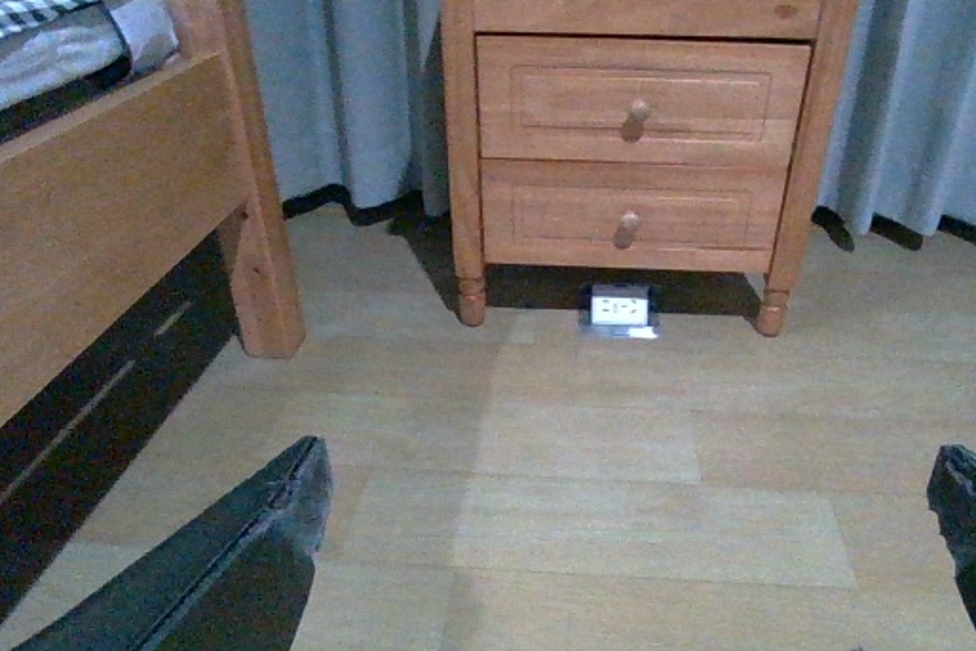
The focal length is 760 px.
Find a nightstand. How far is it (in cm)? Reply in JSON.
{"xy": [642, 78], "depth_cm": 84.8}
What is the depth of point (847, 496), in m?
0.801
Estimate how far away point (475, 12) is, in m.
0.813
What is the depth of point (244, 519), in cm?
8.1
